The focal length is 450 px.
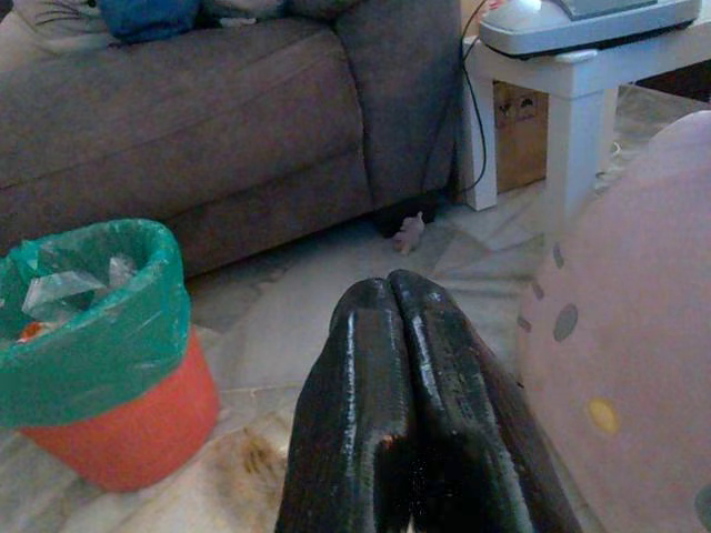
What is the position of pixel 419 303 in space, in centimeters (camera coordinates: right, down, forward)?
(1.0, 0.6, 7.6)

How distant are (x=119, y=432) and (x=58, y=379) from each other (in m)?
0.115

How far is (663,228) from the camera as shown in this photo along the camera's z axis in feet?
1.332

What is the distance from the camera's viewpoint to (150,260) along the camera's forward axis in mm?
511

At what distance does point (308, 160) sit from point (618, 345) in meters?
0.571

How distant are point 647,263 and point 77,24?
1075 mm

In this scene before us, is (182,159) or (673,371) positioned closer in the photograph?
(673,371)

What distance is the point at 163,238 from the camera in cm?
55.5

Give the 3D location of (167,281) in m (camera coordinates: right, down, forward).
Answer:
(-0.220, 0.019, 0.514)

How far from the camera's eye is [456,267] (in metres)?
0.856

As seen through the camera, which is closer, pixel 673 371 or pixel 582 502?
pixel 673 371

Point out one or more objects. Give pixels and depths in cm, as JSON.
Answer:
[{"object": "pink pillow", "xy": [633, 332], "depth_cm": 39.4}]

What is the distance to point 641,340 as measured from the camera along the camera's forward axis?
0.385m

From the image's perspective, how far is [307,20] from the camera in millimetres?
748

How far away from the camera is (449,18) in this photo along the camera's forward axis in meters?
0.784

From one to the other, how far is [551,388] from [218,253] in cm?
61.2

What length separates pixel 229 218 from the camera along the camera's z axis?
2.670 ft
